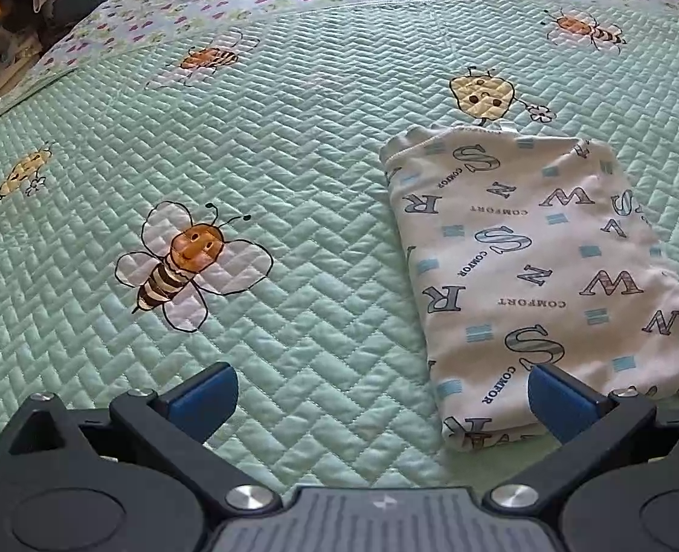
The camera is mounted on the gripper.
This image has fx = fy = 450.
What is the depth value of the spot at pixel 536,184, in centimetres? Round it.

30

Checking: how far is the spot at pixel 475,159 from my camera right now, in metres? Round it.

0.32

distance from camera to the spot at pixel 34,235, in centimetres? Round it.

39

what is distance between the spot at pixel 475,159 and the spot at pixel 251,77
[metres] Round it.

0.33

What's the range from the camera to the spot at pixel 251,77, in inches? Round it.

20

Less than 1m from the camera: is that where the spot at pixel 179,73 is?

yep

